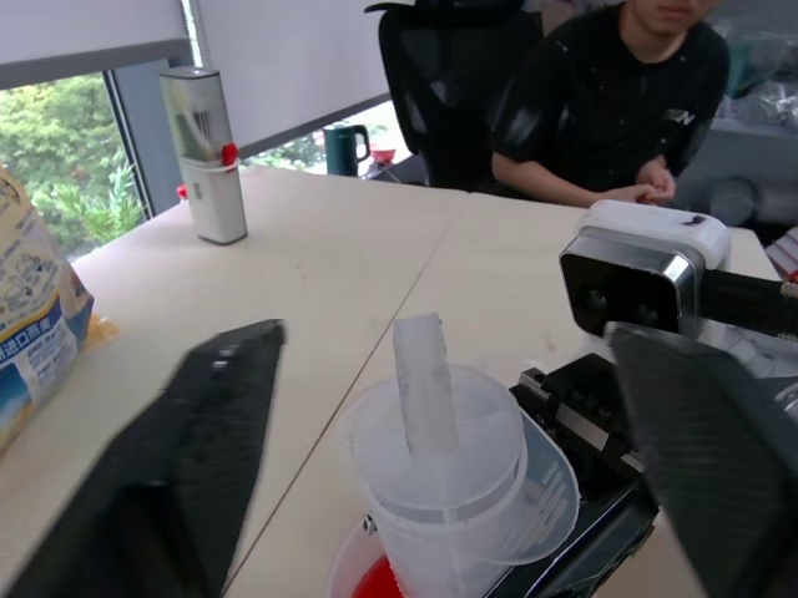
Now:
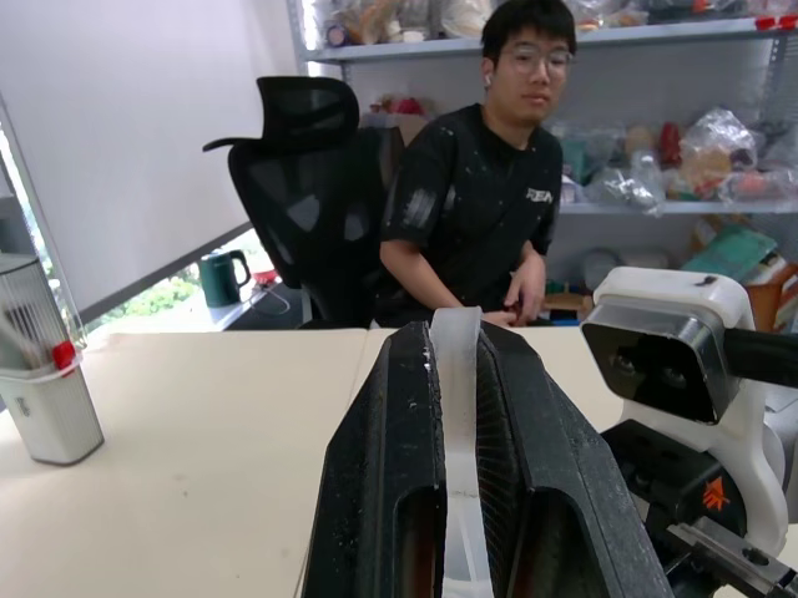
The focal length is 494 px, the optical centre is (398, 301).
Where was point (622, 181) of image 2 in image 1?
[783, 97]
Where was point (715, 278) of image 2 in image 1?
moved
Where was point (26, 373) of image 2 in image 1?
[203, 163]
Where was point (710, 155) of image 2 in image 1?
out of view
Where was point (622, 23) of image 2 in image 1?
out of view
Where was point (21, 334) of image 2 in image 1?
[202, 133]
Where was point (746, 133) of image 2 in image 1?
out of view
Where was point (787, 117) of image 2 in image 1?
out of view
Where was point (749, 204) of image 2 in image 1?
out of view
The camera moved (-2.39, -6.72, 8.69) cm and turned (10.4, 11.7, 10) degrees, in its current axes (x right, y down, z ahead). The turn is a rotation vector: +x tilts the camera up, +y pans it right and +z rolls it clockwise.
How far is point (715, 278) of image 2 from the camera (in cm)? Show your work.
Match in image 1: it moved, so can't triangulate
Depth by eye ≈ 14.8 cm
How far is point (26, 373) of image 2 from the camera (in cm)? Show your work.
Match in image 1: (203, 163)
Lens distortion: small
With the camera's turn undone = (203, 163) rotated by (-10.4, -11.7, -10) degrees = (67, 293)
Shift in y = 293 - 373 = -80 px
Pixels from centre = 293 - 301 = -8 px
Depth = (focal length · move down - pixels from centre · move ahead) / shift = (494 · (-6.72) - (-8) · 8.69) / (-80) = (-3319.68 - (-69.52)) / (-80) = -3250.16 / (-80) = 40.6 cm
